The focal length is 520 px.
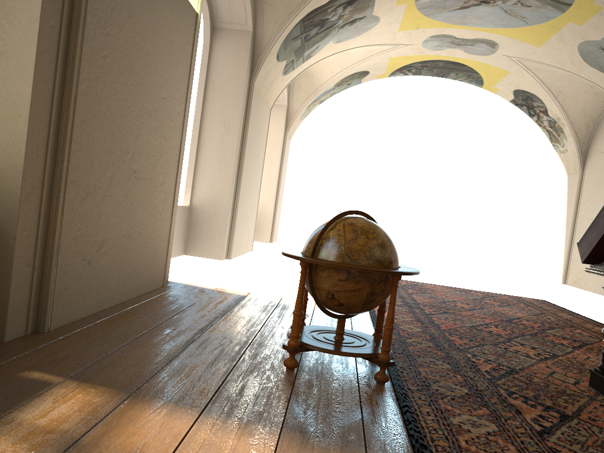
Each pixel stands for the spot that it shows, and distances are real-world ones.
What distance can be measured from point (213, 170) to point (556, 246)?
1495 cm

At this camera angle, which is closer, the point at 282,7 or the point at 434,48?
the point at 282,7

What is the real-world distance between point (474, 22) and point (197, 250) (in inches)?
409

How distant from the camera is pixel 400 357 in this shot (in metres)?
5.35

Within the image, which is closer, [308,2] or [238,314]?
[238,314]

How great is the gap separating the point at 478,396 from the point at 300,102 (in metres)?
16.6

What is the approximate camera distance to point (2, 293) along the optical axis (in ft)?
13.7

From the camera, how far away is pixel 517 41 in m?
15.8

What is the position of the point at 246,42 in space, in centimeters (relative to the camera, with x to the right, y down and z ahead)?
(-126, -440, 1181)

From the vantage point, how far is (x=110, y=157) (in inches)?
213

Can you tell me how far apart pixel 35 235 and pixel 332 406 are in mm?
2833

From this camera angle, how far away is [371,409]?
3.83 metres

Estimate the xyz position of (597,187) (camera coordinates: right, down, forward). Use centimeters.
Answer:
(1025, -172, 1812)

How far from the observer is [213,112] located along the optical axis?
39.1 feet

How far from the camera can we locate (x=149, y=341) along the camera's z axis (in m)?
4.78

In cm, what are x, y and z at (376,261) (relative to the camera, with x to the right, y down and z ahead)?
(63, 21, 443)

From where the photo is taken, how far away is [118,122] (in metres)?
5.49

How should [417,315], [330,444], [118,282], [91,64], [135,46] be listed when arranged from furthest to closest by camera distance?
[417,315] > [118,282] > [135,46] > [91,64] > [330,444]

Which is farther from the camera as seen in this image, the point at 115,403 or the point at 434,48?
the point at 434,48

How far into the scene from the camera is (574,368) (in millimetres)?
5908

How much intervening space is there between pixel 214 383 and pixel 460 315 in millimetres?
5673

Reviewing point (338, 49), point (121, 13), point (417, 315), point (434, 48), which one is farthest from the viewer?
point (434, 48)

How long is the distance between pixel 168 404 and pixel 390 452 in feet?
4.71
